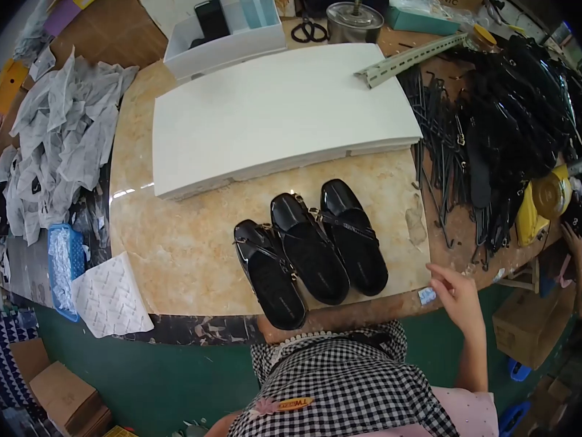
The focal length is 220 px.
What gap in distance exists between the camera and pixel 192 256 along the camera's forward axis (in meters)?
0.45

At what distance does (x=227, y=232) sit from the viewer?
0.45 metres

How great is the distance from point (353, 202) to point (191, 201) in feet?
1.11

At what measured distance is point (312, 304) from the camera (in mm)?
421

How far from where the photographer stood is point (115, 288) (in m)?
0.45

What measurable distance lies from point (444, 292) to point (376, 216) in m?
0.20

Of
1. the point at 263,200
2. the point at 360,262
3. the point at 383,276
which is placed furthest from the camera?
the point at 263,200

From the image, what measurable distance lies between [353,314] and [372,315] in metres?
0.04

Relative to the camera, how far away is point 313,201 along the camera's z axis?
17.29 inches

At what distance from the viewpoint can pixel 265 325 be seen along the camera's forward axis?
0.43 metres

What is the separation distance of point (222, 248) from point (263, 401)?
0.31m

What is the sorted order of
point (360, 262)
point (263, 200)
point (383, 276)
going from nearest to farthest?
point (383, 276) → point (360, 262) → point (263, 200)

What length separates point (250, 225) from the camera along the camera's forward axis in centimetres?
42.3

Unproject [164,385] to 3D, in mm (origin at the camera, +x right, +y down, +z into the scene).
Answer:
(-820, 1079, 970)

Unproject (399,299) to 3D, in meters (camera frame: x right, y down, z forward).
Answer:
(0.230, 0.170, 0.409)

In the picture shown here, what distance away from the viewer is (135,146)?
0.49 meters

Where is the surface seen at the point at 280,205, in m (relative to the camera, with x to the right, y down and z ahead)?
(-0.021, -0.027, 0.455)

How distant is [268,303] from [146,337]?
15.29 inches

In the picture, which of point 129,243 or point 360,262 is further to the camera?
point 129,243

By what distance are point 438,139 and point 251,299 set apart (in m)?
0.55

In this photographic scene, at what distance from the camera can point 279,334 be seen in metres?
0.43

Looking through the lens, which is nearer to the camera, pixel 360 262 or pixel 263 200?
pixel 360 262

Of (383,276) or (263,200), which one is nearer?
(383,276)
